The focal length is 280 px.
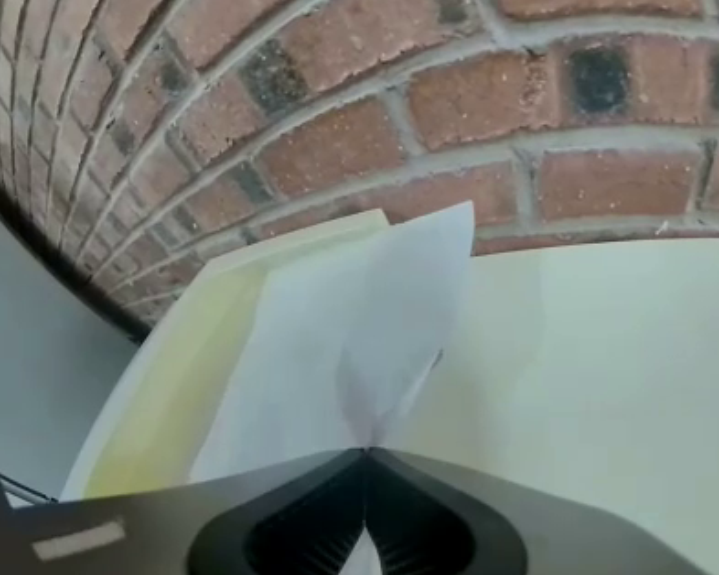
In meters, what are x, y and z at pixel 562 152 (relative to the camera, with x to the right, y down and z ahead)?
(0.115, -0.081, 0.131)

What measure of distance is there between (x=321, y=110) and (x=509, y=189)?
129 millimetres

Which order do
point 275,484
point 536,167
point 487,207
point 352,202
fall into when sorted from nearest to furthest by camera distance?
1. point 275,484
2. point 536,167
3. point 487,207
4. point 352,202

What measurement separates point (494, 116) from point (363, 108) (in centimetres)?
7.6

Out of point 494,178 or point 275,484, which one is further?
point 494,178

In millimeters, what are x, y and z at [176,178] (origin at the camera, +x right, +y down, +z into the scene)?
(-181, -111, 243)

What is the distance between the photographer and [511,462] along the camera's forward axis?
102 millimetres

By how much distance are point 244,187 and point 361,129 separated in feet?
0.40

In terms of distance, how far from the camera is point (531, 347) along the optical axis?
0.14 meters

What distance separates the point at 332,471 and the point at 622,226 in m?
0.22

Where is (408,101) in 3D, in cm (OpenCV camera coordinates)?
(2.7, -10.7, 14.4)

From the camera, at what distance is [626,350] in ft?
0.35

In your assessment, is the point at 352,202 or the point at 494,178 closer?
the point at 494,178

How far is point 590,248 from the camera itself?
6.18 inches

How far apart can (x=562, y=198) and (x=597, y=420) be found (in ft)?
0.43

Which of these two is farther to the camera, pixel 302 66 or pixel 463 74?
pixel 302 66

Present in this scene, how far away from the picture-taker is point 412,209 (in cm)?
19.8

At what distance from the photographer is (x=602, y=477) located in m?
0.08

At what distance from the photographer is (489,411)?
0.12 meters

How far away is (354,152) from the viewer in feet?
0.59

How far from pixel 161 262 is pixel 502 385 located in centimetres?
47.1

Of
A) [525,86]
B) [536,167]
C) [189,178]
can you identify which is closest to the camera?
[525,86]

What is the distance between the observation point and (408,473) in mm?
81
